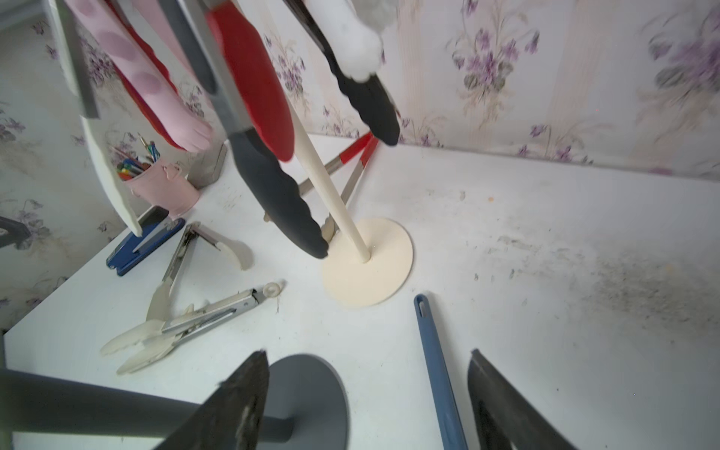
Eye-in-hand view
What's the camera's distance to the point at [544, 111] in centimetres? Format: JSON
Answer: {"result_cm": 38.6}
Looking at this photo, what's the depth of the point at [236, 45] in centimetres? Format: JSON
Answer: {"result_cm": 13.2}
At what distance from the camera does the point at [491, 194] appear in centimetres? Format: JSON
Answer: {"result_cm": 37.7}
